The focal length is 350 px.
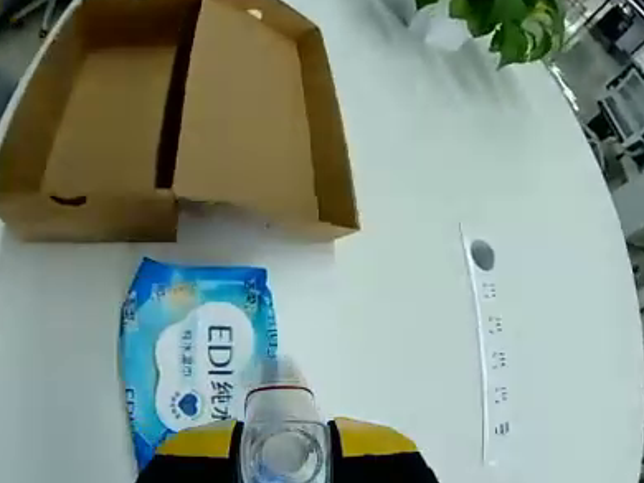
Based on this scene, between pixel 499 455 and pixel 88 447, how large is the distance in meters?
0.425

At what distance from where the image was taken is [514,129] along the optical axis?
54.9 centimetres

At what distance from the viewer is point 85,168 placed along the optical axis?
280 millimetres

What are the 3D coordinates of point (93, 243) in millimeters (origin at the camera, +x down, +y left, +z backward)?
(-2, 202, -262)

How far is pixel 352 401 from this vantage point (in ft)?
0.937

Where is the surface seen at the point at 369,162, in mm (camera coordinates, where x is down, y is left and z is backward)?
(-91, -55, -393)

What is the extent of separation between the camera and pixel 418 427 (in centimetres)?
29.5

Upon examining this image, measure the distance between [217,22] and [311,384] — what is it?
0.375 metres

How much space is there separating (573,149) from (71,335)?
3.115ft

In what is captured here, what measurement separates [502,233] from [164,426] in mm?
444

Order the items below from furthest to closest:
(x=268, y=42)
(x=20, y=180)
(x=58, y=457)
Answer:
(x=268, y=42), (x=20, y=180), (x=58, y=457)

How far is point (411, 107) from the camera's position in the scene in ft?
1.512

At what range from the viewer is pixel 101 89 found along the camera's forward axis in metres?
0.318

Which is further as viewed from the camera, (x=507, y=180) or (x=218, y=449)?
(x=507, y=180)

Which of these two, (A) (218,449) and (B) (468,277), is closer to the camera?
(A) (218,449)

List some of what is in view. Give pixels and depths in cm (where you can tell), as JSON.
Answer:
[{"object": "blue wipes pack", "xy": [195, 366], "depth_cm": 21.8}, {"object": "open shoe box", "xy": [167, 111], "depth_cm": 33.2}, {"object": "clear-capped tube", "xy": [289, 460]}]

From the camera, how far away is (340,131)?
336 millimetres

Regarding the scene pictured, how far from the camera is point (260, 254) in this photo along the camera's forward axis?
30.9 centimetres
